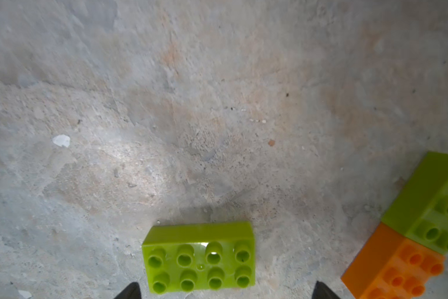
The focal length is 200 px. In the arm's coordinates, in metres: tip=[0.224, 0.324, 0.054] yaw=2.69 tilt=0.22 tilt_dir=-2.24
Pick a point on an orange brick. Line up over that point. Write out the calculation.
Orange brick: pixel (392, 267)
Spot straight below the gripper: (224, 261)
Gap right in the picture ≈ 0.103 m
Gap up in the picture ≈ -0.007 m
Picture right, in the arm's axes = (cos(yaw), sin(yaw)) = (cos(2.69), sin(2.69)) = (-0.900, 0.436)
Picture up, in the arm's axes = (-sin(yaw), cos(yaw)) = (-0.436, -0.900)
Move = gap right · picture right + gap up · picture up = 0.103 · (-0.900, 0.436) + (-0.007) · (-0.436, -0.900) = (-0.090, 0.051) m
Goal = tip + move = (0.224, 0.324) + (-0.090, 0.051) = (0.134, 0.375) m
Length of the move = √((-0.090)² + 0.051²) = 0.103 m
Already lined up (within 0.02 m)? 0.103 ≥ 0.02, so no
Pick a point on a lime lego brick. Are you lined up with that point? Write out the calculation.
Lime lego brick: pixel (196, 256)
Spot straight below the gripper: (224, 261)
Gap right in the picture ≈ -0.016 m
Gap up in the picture ≈ 0.003 m
Picture right, in the arm's axes = (cos(yaw), sin(yaw)) = (cos(2.69), sin(2.69)) = (-0.900, 0.436)
Picture up, in the arm's axes = (-sin(yaw), cos(yaw)) = (-0.436, -0.900)
Move = gap right · picture right + gap up · picture up = -0.016 · (-0.900, 0.436) + 0.003 · (-0.436, -0.900) = (0.013, -0.010) m
Goal = tip + move = (0.224, 0.324) + (0.013, -0.010) = (0.237, 0.314) m
Length of the move = √(0.013² + (-0.010)²) = 0.016 m
Lined up (within 0.02 m)? 0.016 < 0.02, so yes
